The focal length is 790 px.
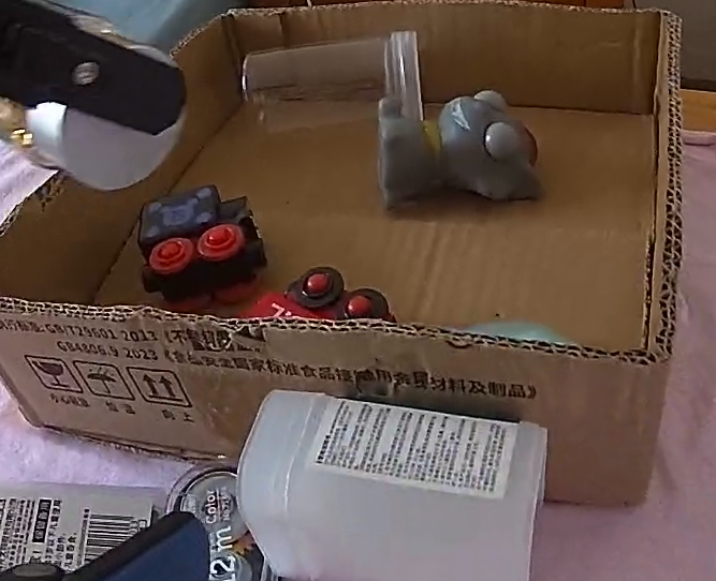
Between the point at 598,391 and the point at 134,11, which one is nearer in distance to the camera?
the point at 598,391

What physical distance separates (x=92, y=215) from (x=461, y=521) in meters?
0.232

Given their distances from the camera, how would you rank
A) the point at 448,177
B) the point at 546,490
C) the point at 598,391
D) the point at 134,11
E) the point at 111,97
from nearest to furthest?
the point at 111,97, the point at 598,391, the point at 546,490, the point at 448,177, the point at 134,11

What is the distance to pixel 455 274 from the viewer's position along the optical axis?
329mm

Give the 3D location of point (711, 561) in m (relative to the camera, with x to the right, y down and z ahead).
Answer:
(0.114, 0.089, 0.232)

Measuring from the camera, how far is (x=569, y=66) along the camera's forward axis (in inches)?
15.87

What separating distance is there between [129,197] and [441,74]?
0.592 feet

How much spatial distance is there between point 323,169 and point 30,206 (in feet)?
0.500

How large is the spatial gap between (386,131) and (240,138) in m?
0.126

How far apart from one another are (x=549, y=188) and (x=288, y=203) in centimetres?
12.5

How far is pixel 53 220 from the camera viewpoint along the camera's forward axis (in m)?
0.328

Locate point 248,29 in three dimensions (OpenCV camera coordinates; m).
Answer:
(-0.066, -0.150, 0.443)

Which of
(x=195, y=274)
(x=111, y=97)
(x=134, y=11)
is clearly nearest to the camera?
(x=111, y=97)

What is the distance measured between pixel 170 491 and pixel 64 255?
0.386 feet

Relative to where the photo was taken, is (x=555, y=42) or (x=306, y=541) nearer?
(x=306, y=541)

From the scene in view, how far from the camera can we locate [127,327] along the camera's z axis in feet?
0.820

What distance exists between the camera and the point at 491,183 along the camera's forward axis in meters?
0.349

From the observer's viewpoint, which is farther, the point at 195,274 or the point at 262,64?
the point at 262,64

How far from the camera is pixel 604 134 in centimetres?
39.6

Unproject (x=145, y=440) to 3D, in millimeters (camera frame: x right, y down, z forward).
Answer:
(-84, 57, 300)

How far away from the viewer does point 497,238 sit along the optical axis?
1.120 feet

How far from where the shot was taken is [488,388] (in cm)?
22.2

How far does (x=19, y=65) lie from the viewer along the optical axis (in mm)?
138
